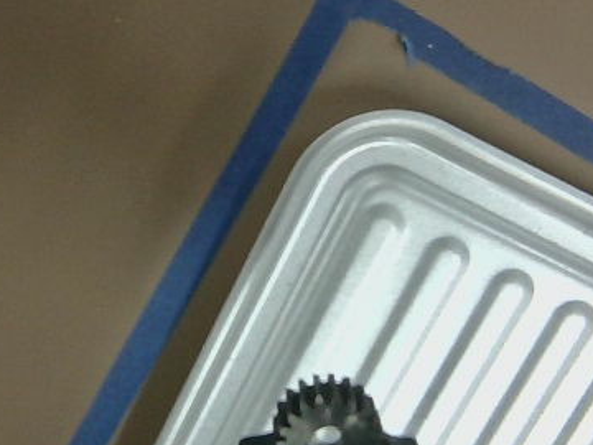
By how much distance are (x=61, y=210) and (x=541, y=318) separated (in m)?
0.135

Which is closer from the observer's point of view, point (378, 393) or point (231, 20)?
point (231, 20)

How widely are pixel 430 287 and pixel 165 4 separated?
0.104 meters

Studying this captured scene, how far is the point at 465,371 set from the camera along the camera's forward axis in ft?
0.714

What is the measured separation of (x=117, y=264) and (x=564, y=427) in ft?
0.441

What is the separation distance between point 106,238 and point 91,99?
0.038 m

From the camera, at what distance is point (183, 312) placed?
0.701 ft

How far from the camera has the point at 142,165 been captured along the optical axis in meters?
0.205

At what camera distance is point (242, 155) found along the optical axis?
20.5 centimetres

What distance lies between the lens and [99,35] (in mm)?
197

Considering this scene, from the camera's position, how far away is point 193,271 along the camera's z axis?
211mm

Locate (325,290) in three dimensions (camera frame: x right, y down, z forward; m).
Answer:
(0.008, 0.019, 0.211)

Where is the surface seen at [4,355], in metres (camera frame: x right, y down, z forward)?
(-0.083, 0.038, 0.215)

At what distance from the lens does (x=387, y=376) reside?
21.7cm

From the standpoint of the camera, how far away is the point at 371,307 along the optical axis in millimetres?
213

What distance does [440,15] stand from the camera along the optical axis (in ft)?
0.653

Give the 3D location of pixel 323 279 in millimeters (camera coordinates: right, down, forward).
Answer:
(7, 16, 210)

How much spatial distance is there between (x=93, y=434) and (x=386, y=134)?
11.9 centimetres

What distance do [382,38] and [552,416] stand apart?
116 millimetres
